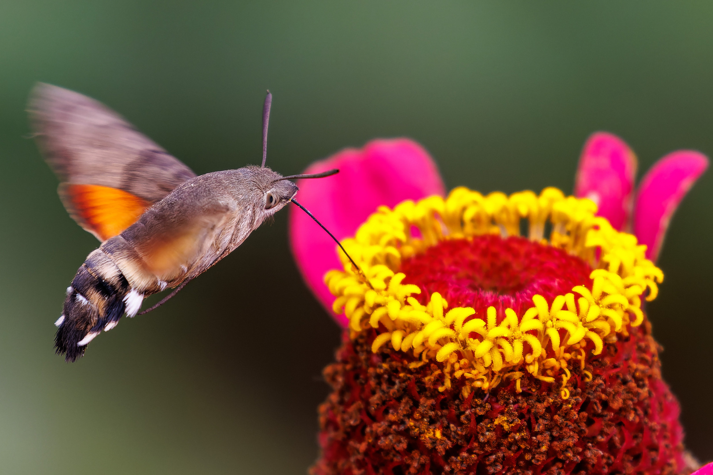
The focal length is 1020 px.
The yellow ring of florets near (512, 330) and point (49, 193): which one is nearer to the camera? The yellow ring of florets near (512, 330)
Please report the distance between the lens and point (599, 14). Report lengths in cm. About 15.0 centimetres
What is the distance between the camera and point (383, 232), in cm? About 12.0 centimetres
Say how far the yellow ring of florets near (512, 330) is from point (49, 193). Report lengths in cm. About 8.0 centimetres
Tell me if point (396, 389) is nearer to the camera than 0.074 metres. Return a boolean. False
